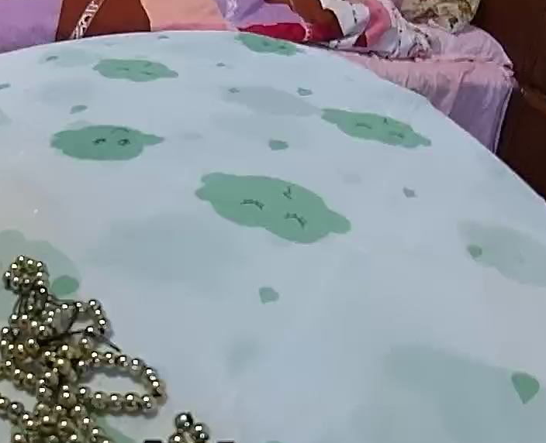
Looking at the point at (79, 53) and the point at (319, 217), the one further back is the point at (79, 53).
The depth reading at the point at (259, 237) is 20.1 centimeters.
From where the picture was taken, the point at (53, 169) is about 23.0 centimeters away.
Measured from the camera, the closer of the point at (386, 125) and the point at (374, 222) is the point at (374, 222).
